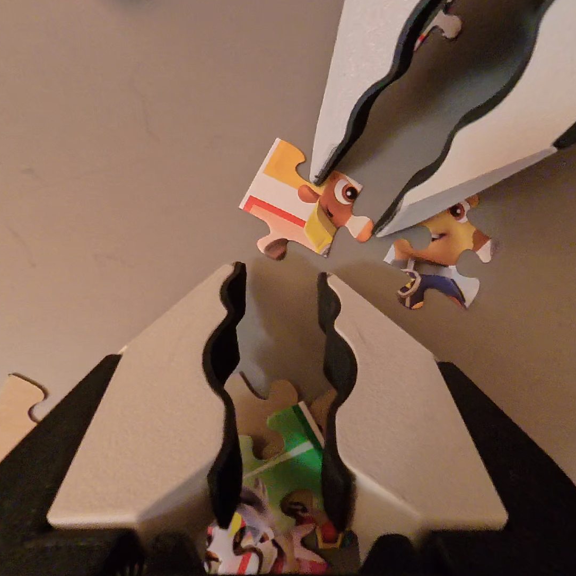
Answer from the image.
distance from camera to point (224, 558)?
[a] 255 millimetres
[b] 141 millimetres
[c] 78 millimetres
b
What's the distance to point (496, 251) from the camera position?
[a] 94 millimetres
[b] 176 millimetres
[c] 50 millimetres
b
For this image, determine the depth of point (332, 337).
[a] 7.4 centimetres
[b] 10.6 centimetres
b
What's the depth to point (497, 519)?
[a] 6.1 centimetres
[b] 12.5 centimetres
a
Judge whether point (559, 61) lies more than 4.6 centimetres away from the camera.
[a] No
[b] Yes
b
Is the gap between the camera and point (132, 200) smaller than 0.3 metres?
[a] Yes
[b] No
a
